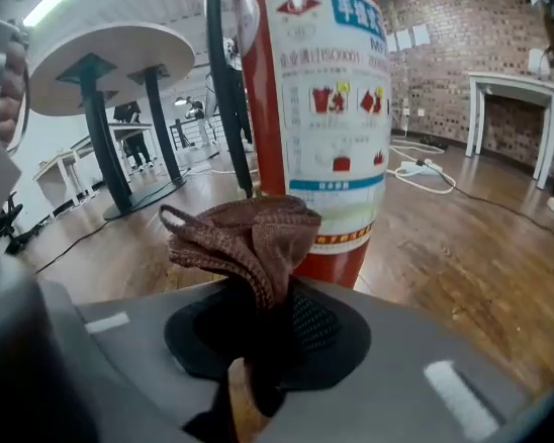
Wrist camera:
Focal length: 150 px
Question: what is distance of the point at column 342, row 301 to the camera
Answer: Roughly 2.9 inches.

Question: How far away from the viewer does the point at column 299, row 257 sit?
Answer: Roughly 4.1 inches.

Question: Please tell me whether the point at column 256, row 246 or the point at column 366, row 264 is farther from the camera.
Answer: The point at column 366, row 264.

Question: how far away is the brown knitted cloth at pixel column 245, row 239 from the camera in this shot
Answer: Roughly 3.7 inches.

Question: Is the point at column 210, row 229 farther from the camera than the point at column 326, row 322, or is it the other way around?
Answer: The point at column 210, row 229.

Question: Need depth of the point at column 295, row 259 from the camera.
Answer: Roughly 4.1 inches.

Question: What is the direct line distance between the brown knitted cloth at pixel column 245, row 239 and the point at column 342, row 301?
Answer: Roughly 2.6 inches.

